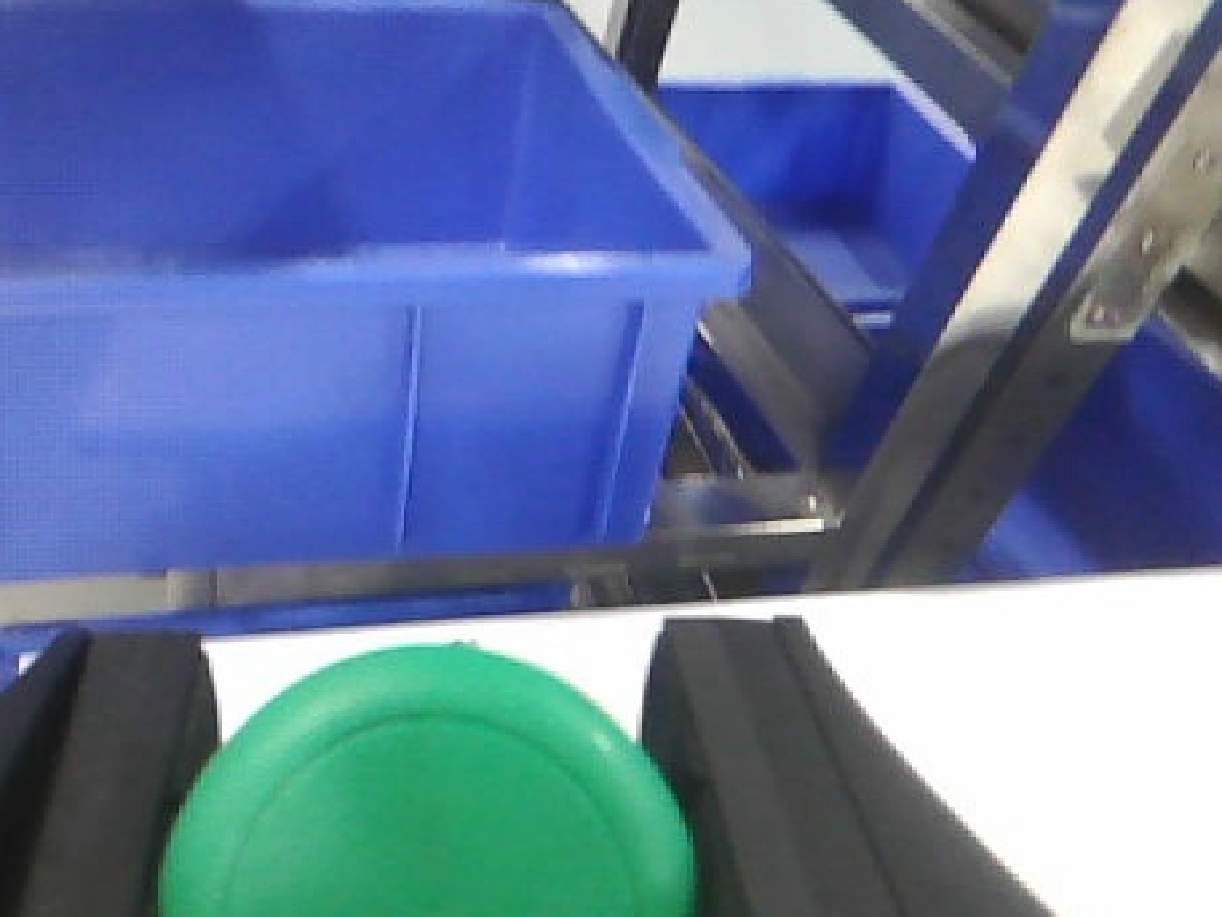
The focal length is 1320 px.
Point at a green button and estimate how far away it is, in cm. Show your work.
Position in the image: (431, 867)
Endpoints: (167, 860), (693, 860)
Size in pixels = 693 - 167 = 526 px
Actual size ~ 3.7 cm
Distance = focal length * actual size / size in pixels = 1320 * 3.7 / 526 = 9.3 cm
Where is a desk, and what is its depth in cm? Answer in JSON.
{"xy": [1105, 707], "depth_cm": 57.6}
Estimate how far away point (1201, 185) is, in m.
0.63
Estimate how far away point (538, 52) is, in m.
0.82
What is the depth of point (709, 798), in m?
0.09
